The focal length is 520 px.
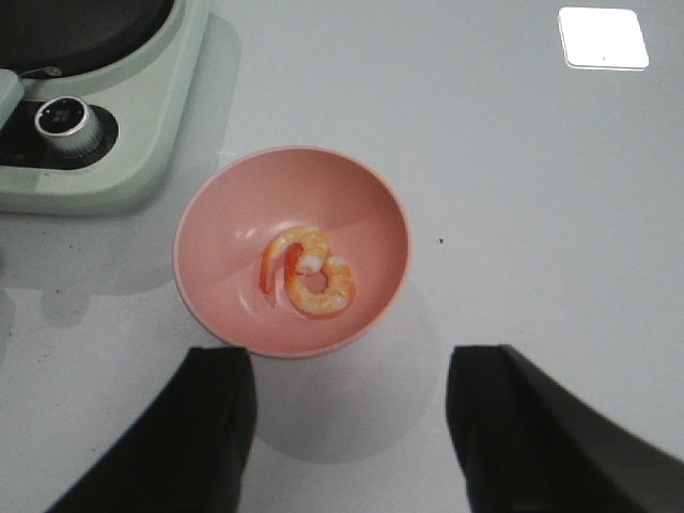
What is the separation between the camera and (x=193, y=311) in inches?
10.98

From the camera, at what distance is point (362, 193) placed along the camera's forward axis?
1.090ft

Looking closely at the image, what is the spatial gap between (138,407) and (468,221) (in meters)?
0.245

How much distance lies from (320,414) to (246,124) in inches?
8.97

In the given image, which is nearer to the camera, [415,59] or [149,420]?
[149,420]

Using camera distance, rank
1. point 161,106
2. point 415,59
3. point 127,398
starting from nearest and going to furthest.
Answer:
point 127,398, point 161,106, point 415,59

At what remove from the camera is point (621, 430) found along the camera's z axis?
8.1 centimetres

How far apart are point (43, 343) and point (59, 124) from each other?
0.135m

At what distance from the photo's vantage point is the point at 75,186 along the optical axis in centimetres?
31.7

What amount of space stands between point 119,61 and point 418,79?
22.8 centimetres

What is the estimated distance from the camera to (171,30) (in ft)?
1.231

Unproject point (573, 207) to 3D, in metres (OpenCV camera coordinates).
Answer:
(0.167, -0.026, 0.377)

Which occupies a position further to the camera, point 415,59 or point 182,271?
point 415,59

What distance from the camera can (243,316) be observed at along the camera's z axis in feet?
1.054

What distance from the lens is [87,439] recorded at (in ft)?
1.000

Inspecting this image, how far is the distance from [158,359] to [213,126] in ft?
0.606

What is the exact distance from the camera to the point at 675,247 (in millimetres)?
362

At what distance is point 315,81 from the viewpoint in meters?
0.435

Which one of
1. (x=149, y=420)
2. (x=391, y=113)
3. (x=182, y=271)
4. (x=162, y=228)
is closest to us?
(x=149, y=420)

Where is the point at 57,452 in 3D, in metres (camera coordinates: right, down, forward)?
(-0.160, 0.118, 0.301)

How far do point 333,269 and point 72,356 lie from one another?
0.558 ft

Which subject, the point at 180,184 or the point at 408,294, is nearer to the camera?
the point at 408,294

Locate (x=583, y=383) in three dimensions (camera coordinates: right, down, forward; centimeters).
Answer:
(14.7, 8.3, 31.8)
